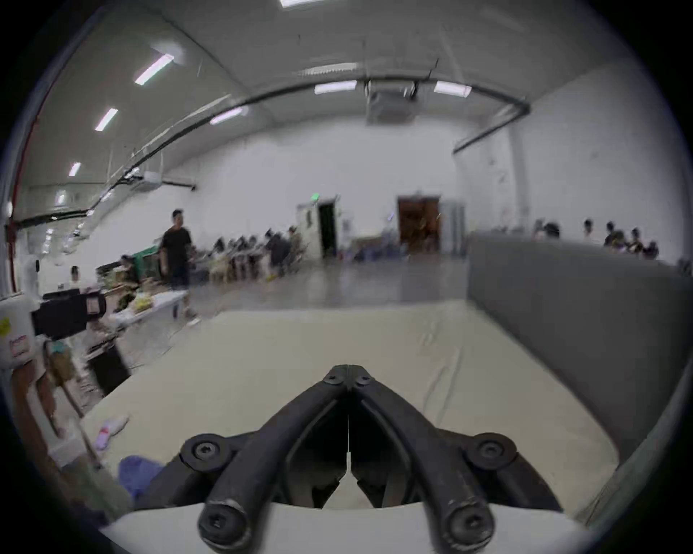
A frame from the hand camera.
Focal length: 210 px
- please estimate depth for the point at (497,392)
Give it in inches. Leave out the unit.
= 20.9
- Tell me how far into the scene the point at (477,427) sits, measured from the camera. Give it in inches. Leave out the unit.
= 16.6
- I'd like the distance from the camera to the point at (205,429). Give it in inches. Leave out the unit.
= 18.0
